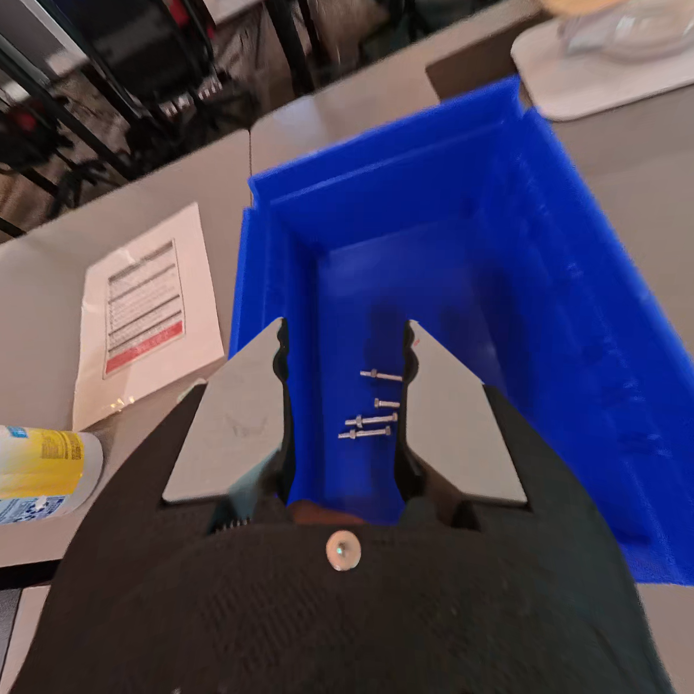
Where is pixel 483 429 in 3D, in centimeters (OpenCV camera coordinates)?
(3.6, 2.2, 7.7)

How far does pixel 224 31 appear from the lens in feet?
8.47

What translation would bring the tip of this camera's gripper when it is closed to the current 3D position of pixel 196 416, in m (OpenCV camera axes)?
(-0.041, 0.033, -0.073)

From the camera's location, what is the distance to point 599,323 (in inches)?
5.98

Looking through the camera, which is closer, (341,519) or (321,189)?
(341,519)

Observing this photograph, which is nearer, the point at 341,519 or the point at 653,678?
the point at 653,678

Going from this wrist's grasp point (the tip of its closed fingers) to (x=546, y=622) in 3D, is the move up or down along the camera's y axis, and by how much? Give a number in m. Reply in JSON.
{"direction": "down", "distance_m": 0.054}

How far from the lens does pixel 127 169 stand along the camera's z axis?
26.37 inches

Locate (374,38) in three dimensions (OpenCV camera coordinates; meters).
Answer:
(0.162, -1.831, 1.726)

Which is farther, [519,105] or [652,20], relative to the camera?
[652,20]

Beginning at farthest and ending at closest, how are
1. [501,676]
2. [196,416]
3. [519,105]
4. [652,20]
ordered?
[652,20]
[519,105]
[196,416]
[501,676]

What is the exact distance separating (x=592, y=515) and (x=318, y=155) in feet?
0.88

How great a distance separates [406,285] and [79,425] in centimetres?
41.4

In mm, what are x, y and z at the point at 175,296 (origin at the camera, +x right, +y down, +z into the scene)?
(-224, -67, 382)

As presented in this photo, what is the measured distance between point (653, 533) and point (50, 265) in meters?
0.80

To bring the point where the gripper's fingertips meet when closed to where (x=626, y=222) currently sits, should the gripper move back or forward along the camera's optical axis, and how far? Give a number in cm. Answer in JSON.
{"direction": "forward", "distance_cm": 8.7}

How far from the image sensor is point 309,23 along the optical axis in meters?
1.76

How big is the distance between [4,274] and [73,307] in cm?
27.3

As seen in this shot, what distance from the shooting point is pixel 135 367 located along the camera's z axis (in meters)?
0.35

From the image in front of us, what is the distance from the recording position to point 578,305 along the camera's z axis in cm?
16.6

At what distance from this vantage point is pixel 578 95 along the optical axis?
29.6 centimetres

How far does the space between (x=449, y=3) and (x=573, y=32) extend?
6.729 feet

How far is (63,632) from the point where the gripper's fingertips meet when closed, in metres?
0.13

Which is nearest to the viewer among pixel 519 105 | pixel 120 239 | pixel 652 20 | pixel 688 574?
pixel 688 574

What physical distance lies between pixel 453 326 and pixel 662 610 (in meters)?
0.20

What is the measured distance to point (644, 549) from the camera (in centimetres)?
13.4

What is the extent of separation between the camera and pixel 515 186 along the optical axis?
21.5cm
